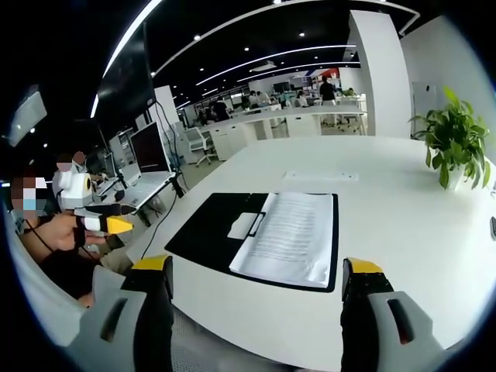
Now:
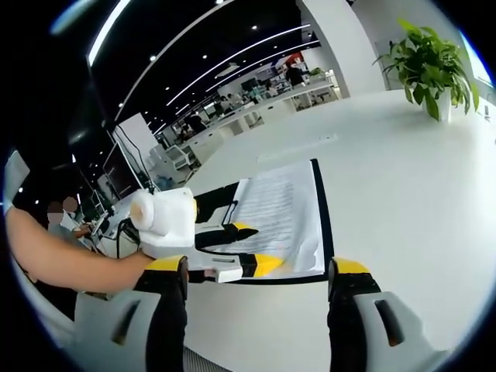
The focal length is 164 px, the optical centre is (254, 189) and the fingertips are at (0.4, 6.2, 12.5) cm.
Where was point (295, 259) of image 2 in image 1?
[310, 272]
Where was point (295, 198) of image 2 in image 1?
[315, 225]
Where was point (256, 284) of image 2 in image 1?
[274, 285]
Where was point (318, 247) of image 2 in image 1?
[327, 267]
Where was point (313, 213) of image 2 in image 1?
[327, 241]
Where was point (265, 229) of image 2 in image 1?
[287, 243]
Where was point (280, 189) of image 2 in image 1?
[304, 213]
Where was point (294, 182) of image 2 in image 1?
[316, 211]
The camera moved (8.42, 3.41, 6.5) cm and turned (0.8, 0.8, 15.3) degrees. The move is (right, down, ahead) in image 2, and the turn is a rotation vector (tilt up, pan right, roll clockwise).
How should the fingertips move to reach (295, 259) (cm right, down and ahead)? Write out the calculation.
In image 1: (310, 272)
Lens distortion: too large to triangulate
Depth ≈ 20.6 cm
Right of the camera ≈ 5.7 cm
Down from the camera ≈ 9.7 cm
From the fingertips = (right, down, depth) - fingertips = (5.7, 9.7, 20.6) - (0.4, 6.2, 12.5) = (5.3, 3.5, 8.1) cm
Would the fingertips close on that exact spot? no
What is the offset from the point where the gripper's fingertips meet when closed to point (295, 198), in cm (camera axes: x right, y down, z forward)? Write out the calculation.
In image 1: (315, 225)
Lens distortion: too large to triangulate
Depth ≈ 31.7 cm
Right of the camera ≈ 8.1 cm
Down from the camera ≈ 1.8 cm
From the fingertips = (right, down, depth) - fingertips = (8.1, 1.8, 31.7) - (0.4, 6.2, 12.5) = (7.7, -4.4, 19.2) cm
Would the fingertips close on that exact spot? no
